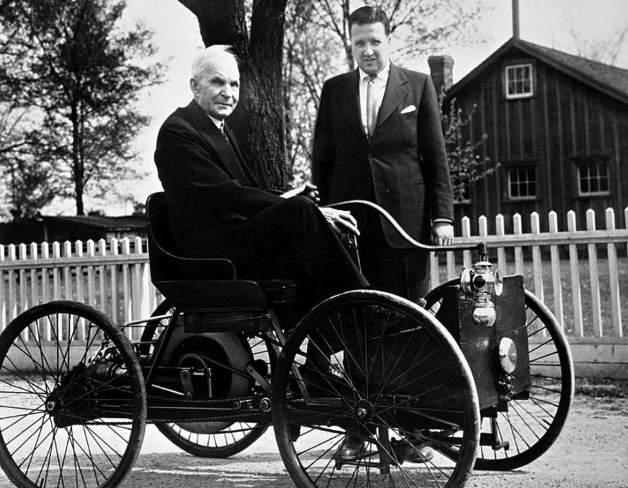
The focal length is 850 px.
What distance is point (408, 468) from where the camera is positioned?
12.6 feet

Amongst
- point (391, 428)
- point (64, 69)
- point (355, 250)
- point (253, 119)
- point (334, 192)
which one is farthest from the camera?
point (64, 69)

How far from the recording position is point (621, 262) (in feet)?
77.5

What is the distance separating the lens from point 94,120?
1055 inches

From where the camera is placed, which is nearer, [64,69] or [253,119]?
[253,119]

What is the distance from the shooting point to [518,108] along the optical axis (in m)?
24.6

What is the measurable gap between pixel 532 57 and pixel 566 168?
3376mm

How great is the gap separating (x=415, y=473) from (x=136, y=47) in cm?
2424

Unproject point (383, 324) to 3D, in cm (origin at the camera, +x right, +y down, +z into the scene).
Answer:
(25, 29, 301)

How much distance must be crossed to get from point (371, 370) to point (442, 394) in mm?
269

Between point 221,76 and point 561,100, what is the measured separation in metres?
22.2

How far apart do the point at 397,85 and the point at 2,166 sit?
96.5ft

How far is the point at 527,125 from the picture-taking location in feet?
80.7

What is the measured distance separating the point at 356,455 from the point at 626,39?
22.9 meters

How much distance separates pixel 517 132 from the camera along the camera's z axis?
24.8m

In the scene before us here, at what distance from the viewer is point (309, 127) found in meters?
19.6

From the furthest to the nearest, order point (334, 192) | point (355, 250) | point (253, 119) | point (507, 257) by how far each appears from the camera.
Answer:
point (507, 257) → point (253, 119) → point (334, 192) → point (355, 250)

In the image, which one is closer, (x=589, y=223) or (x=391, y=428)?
(x=391, y=428)

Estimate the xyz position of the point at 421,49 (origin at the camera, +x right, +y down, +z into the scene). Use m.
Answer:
(2.75, -4.97, 21.57)

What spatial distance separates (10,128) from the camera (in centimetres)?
2931

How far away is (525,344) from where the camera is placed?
139 inches

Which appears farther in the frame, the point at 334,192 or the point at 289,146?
the point at 289,146

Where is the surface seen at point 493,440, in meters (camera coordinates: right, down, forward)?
(0.70, 0.76, 3.28)
